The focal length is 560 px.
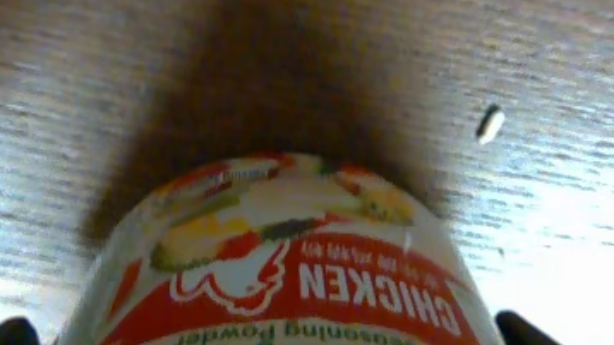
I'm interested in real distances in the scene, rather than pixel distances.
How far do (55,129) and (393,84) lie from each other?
0.179ft

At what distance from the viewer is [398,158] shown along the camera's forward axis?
0.094m

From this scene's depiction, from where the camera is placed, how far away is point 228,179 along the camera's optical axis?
3.33 inches

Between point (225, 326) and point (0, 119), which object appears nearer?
point (225, 326)

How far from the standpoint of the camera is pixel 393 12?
8.1 centimetres

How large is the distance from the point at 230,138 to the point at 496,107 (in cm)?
4.3

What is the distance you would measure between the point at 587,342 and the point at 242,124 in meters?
0.085

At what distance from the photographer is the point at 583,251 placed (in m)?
0.105

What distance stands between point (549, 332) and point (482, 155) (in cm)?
4.5

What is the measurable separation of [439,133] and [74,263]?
7.0 cm

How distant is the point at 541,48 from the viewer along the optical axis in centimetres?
8.5

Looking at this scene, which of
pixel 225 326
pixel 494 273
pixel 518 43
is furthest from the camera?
pixel 494 273

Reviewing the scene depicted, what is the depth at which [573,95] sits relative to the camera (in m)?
0.089

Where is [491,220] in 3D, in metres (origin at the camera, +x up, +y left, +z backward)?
(-0.009, -0.033, -0.101)

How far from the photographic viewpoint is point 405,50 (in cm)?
8.4

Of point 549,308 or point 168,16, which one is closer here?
point 168,16

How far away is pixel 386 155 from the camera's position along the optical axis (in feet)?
0.306

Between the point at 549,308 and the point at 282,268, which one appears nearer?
the point at 282,268

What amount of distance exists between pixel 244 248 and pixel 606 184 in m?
0.066

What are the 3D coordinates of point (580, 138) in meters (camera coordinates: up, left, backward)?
(0.006, -0.045, -0.093)

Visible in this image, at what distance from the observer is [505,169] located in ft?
0.314

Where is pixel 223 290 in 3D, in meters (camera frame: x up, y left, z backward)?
(-0.014, 0.010, -0.066)

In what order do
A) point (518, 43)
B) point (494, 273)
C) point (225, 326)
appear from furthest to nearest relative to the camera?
1. point (494, 273)
2. point (518, 43)
3. point (225, 326)
